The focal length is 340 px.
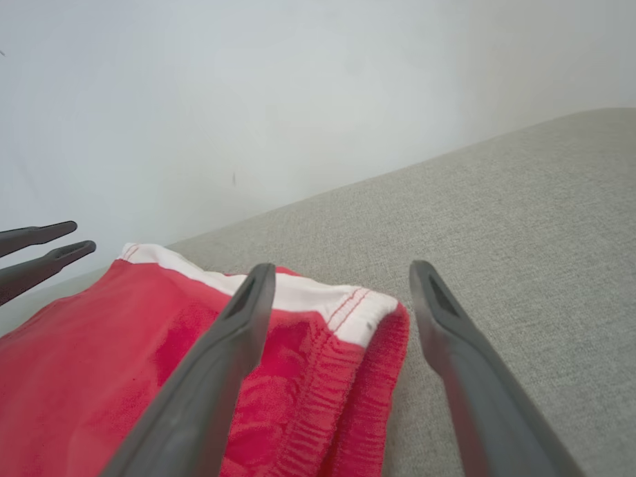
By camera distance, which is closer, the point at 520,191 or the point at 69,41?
the point at 520,191

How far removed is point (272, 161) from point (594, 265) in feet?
1.380

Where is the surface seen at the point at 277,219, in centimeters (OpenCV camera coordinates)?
(-3.8, -1.8, 33.4)

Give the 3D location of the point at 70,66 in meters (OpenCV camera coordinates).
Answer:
(-0.303, -0.210, 0.453)

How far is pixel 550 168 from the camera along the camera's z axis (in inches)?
9.53

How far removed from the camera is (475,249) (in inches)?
7.59

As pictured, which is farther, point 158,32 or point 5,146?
point 5,146

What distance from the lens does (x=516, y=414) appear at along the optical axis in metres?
0.055

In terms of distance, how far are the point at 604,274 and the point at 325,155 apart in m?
0.392

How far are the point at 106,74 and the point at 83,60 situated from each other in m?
0.028

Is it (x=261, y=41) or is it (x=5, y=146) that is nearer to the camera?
(x=261, y=41)

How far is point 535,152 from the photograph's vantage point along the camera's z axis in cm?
27.2

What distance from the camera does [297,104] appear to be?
0.464 metres

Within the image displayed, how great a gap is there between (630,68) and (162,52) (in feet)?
1.978

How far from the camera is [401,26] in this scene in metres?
0.414

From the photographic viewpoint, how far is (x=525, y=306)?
0.491ft

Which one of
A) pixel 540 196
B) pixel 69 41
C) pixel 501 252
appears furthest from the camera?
pixel 69 41

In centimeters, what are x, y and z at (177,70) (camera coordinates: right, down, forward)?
(-17.2, -20.7, 45.1)

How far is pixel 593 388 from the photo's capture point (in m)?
0.112

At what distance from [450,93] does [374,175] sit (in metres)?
0.147

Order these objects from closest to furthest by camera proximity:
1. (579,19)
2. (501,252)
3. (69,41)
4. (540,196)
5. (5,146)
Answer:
(501,252), (540,196), (579,19), (69,41), (5,146)

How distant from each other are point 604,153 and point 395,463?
0.882 ft

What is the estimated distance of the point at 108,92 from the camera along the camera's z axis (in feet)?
1.527
